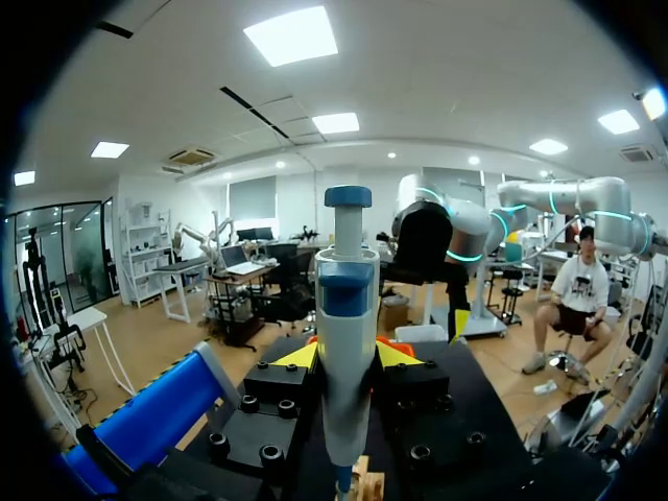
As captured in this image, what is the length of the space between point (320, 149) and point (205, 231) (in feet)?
11.97

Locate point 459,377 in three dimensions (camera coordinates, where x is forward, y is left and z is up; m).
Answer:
(0.497, -0.321, -0.324)

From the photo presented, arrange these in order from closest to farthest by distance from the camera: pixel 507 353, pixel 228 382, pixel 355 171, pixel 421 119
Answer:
1. pixel 228 382
2. pixel 507 353
3. pixel 421 119
4. pixel 355 171

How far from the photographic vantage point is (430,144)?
3235mm

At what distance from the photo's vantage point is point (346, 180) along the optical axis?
495.9cm

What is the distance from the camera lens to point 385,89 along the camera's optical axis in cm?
182.5

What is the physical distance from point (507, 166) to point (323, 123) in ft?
13.84

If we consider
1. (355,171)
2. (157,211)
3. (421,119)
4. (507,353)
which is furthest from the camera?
(355,171)

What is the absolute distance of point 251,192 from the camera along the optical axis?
17.553 ft

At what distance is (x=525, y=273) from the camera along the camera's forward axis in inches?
133.64

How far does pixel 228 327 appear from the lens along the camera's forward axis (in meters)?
2.19

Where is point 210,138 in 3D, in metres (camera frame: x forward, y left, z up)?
(2.516, 2.028, 1.856)

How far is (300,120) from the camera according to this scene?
2562 millimetres

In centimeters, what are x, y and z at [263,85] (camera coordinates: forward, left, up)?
(157.0, 80.4, 174.6)

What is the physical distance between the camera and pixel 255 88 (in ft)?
5.23

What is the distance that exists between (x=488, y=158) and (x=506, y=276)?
2.78 meters

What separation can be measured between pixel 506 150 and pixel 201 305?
610.2 cm

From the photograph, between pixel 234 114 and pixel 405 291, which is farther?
pixel 405 291

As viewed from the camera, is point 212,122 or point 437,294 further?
point 437,294

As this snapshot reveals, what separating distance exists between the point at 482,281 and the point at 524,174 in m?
4.42

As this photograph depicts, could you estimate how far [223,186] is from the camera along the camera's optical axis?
5461 millimetres

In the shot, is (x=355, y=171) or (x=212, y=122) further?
(x=355, y=171)

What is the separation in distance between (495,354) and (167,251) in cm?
566.7
